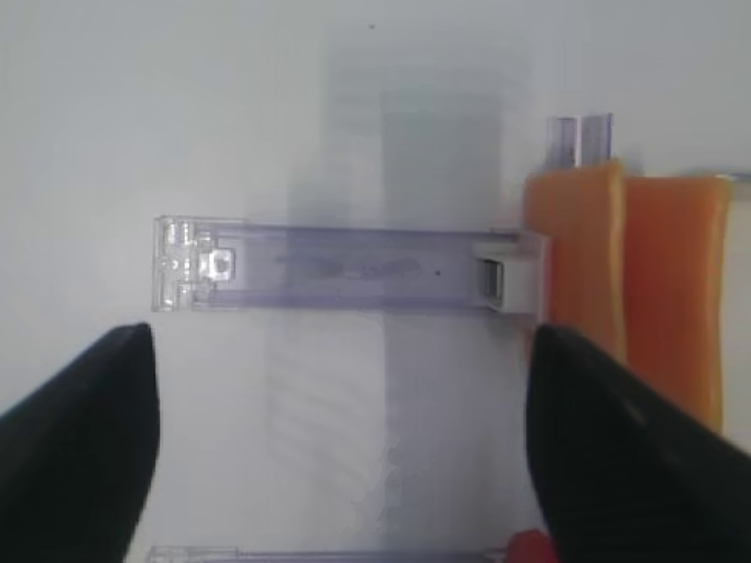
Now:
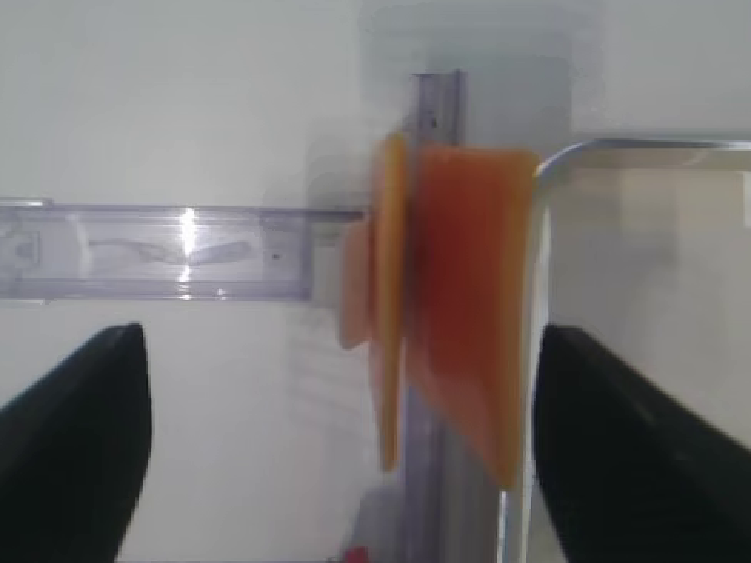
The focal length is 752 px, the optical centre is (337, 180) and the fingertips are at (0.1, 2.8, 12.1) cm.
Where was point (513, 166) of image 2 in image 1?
[712, 191]
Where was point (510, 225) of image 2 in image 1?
[714, 237]
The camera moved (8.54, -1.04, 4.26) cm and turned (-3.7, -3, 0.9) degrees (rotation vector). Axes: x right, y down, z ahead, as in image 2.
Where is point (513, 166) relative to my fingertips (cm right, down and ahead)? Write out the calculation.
Same point in image 1: (712, 191)
Lens distortion: small
Corrected for the turn = (712, 191) rotated by (3.7, 3, -0.9) degrees = (763, 136)
Shift in x = 763 − 513 = 250 px
Pixels from centre = 763 − 337 = 426 px
Depth = (focal length × move right − pixels from centre × move ahead) / shift = (752 × 8.54 − 426 × 4.26) / 250 = (6422.08 − 1814.76) / 250 = 4607.32 / 250 = 18.4 cm
Right of the camera = (x − centre x) × depth / focal length = (513 − 337) × 18.4 / 752 = 4.3 cm
Down from the camera = (y − centre y) × depth / focal length = (166 − 180) × 18.4 / 752 = -0.3 cm
Offset = (right, down, depth) − fingertips = (4.3, -0.3, 18.4) − (0.1, 2.8, 12.1) = (4.2, -3.1, 6.3) cm
Is that point where the fingertips would close? no
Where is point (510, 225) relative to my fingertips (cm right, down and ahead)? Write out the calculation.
Same point in image 1: (714, 237)
Lens distortion: small
Corrected for the turn = (714, 237) rotated by (3.7, 3, -0.9) degrees = (764, 183)
Shift in x = 764 − 510 = 254 px
Pixels from centre = 764 − 337 = 427 px
Depth = (focal length × move right − pixels from centre × move ahead) / shift = (752 × 8.54 − 427 × 4.26) / 254 = (6422.08 − 1819.02) / 254 = 4603.06 / 254 = 18.1 cm
Right of the camera = (x − centre x) × depth / focal length = (510 − 337) × 18.1 / 752 = 4.2 cm
Down from the camera = (y − centre y) × depth / focal length = (225 − 180) × 18.1 / 752 = 1.1 cm
Offset = (right, down, depth) − fingertips = (4.2, 1.1, 18.1) − (0.1, 2.8, 12.1) = (4.1, -1.7, 6.0) cm
Is that point where the fingertips would close? no
